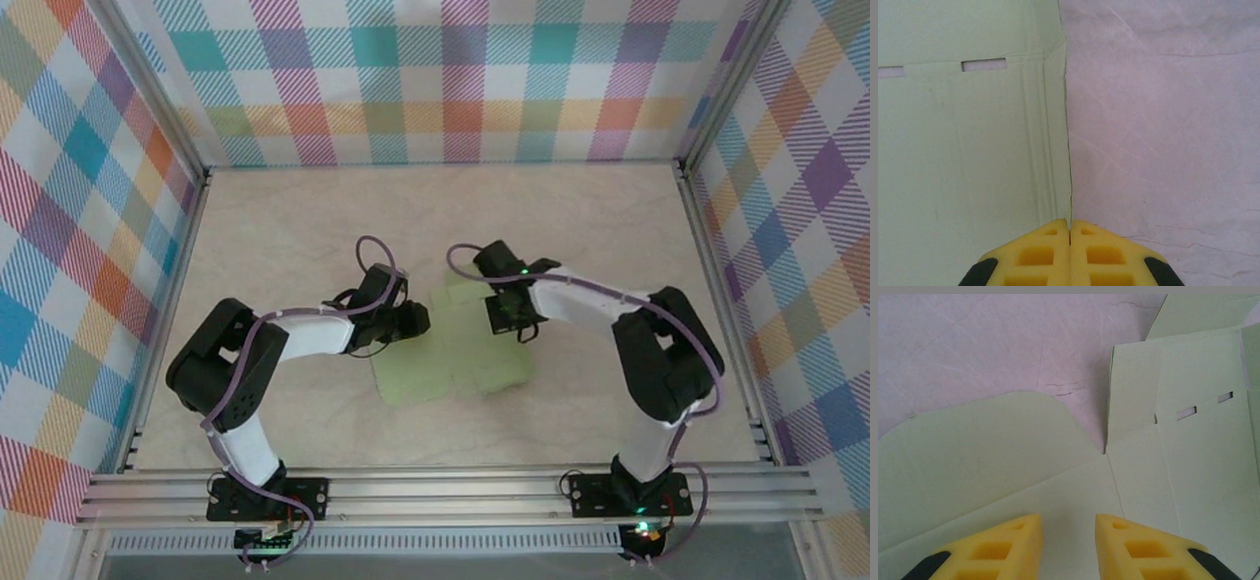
straight-line distance the sheet at [997, 455] to pixel [907, 466] (cm) ... 3
sensor-to-sheet at [997, 455] distance (cm) ... 9
camera range to pixel [1212, 473] (cm) ... 16
viewer distance to pixel [942, 512] (cm) ... 8
depth at pixel [907, 466] (cm) ... 7
measured depth of pixel [1131, 347] (cm) ... 11
nearest pick (pixel [950, 491], pixel [1059, 313]) ... pixel [950, 491]
